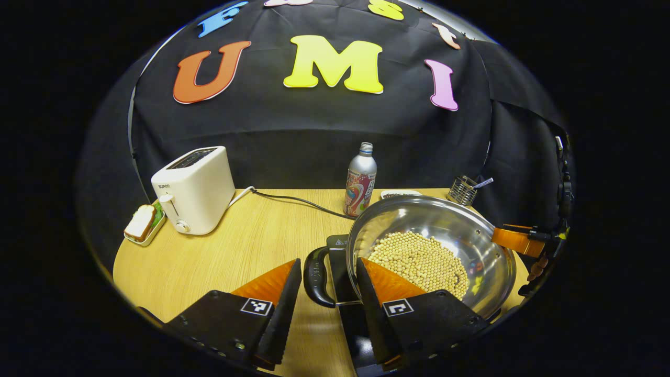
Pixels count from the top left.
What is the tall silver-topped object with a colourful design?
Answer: A metal bottle
is the wooden table at column 235, row 251 closer than 48 centimetres to the camera
Answer: yep
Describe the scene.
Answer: A gripper with orange-and-black fingers reaches toward a wooden table holding a white appliance, a bottle and a shiny metal pan containing small, round, pale pieces. Behind the table hangs a black curtain decorated with large colourful letters, including U, M and I. The wide-angle lens leaves dark edges around the view.
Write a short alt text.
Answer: Fisheye view of a gripper at a wooden table with kitchen items, in front of a black curtain with colourful letters.
